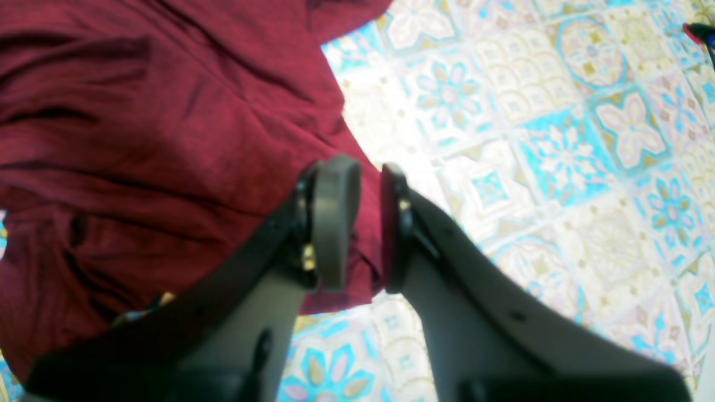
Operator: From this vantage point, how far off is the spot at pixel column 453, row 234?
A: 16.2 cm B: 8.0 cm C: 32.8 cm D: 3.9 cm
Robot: B: 8.0 cm
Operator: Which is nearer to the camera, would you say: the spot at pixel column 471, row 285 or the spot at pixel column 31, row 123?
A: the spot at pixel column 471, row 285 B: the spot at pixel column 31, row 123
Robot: A: the spot at pixel column 471, row 285
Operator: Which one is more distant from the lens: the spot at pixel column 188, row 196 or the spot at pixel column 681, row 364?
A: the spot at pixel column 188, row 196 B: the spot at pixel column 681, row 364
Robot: B: the spot at pixel column 681, row 364
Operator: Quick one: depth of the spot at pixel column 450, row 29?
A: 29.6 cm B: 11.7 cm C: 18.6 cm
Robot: A: 29.6 cm
